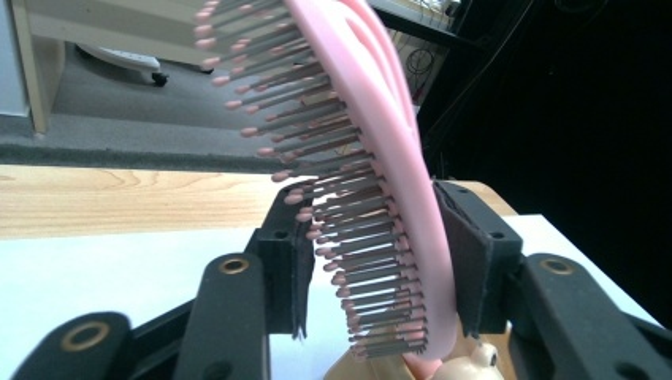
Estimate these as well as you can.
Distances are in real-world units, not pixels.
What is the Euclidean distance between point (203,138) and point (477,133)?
Approximately 1.13 m.

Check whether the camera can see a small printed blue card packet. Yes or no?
No.

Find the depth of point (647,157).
Approximately 0.96 m.

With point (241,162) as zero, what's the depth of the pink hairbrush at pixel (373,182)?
Approximately -1.31 m.

